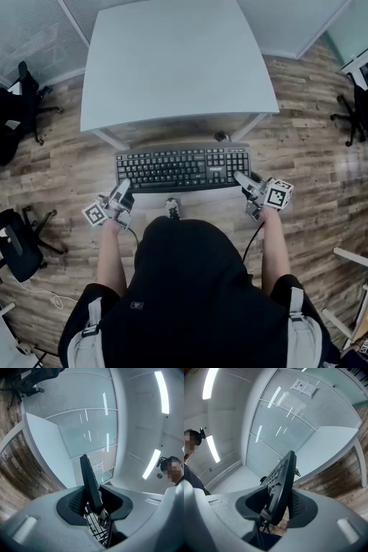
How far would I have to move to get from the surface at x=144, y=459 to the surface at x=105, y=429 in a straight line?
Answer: 2.04 metres.
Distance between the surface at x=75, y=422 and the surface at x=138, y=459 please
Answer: 2.67 metres.
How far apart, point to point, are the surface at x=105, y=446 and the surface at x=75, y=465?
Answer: 1.07 metres.
